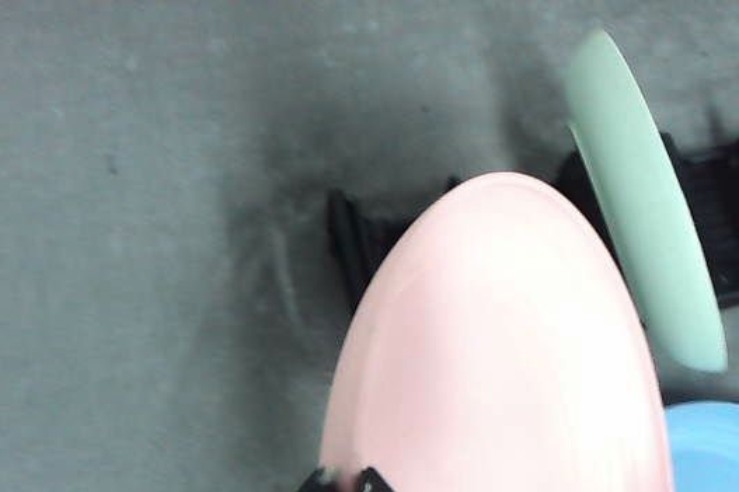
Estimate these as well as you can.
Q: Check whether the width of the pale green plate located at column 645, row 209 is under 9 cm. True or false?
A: true
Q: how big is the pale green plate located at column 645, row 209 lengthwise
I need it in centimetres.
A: ~17.6 cm
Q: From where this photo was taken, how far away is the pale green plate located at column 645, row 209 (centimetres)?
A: ~28.4 cm
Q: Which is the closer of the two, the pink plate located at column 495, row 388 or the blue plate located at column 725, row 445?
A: the pink plate
